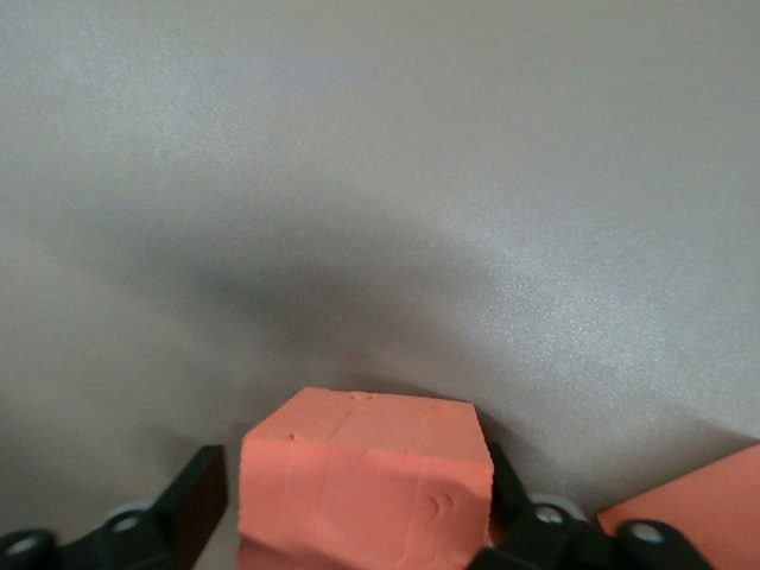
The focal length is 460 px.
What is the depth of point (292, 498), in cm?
11.1
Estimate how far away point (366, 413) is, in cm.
13.9
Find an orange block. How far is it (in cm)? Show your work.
Position in the image: (360, 481)
Endpoints: (240, 479), (492, 479)
Apparent span = 492 - 240 = 252 px
True span: about 6.1 cm
Distance from the camera = focal length * true span / apparent span = 460 * 6.1 / 252 = 11.1 cm
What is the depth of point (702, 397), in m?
0.154
